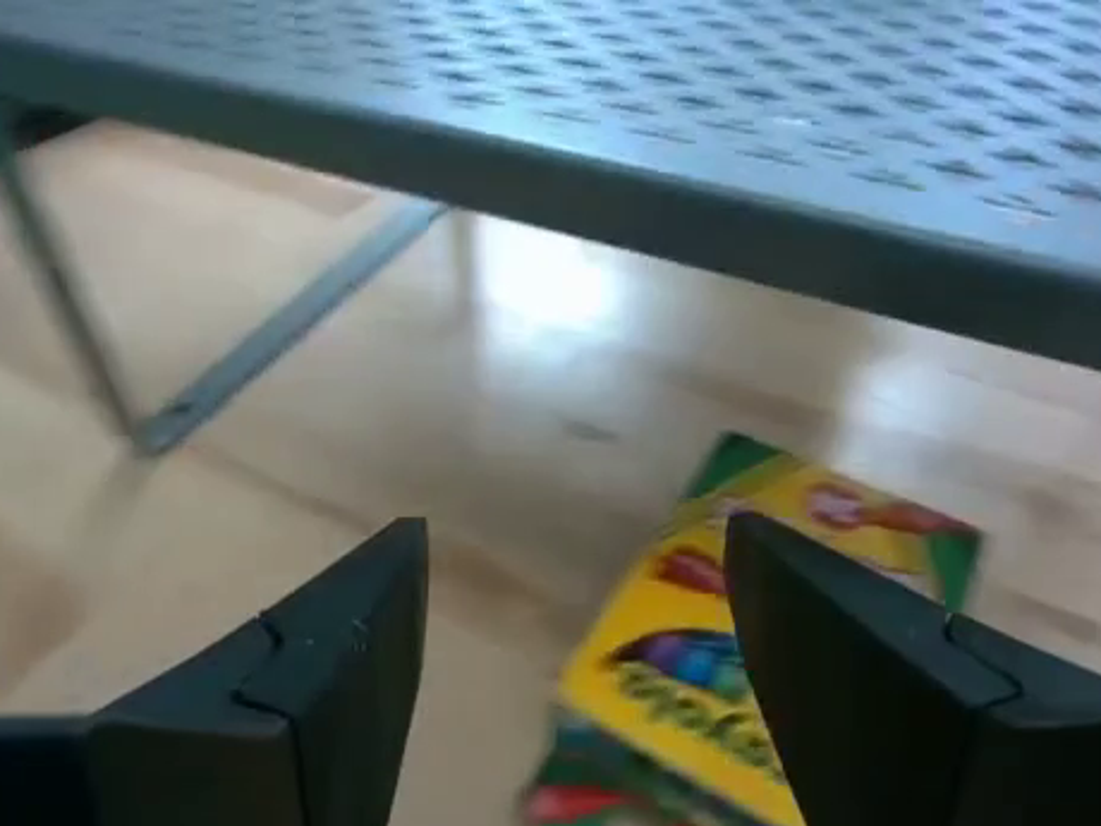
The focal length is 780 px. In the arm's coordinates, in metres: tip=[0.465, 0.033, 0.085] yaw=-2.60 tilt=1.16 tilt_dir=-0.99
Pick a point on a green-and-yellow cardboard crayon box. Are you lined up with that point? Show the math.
Green-and-yellow cardboard crayon box: at (654, 683)
Spot straight below the gripper: (602, 816)
Error right in the image ≈ 0.013 m
Error up in the image ≈ 0.019 m
Image right, in the arm's axes = (cos(yaw), sin(yaw)) = (cos(-2.60), sin(-2.60)) = (-0.857, -0.516)
Image up, in the arm's axes = (-sin(yaw), cos(yaw)) = (0.516, -0.857)
Move = error right × image right + error up × image up = 0.013 × (-0.857, -0.516) + 0.019 × (0.516, -0.857) = (-0.001, -0.023) m
New position = tip + move = (0.465, 0.033) + (-0.001, -0.023) = (0.464, 0.010) m
Length of the move = √((-0.001)² + (-0.023)²) = 0.023 m
Lined up (within 0.02 m)? 0.023 ≥ 0.02, so no
